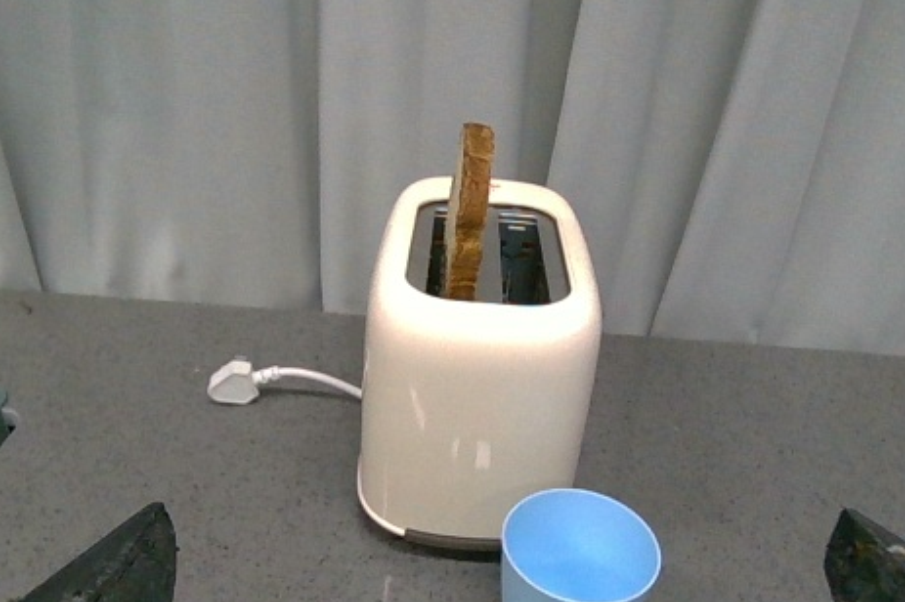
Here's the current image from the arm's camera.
The blue cup at (583, 559) lies ahead of the gripper tips, along the gripper axis, by 0.245 meters.
The blue cup at (583, 559) lies to the gripper's right.
Measured in the wrist cam image, the blue cup at (583, 559)'s vertical distance from the end effector's aim line is 0.227 meters down.
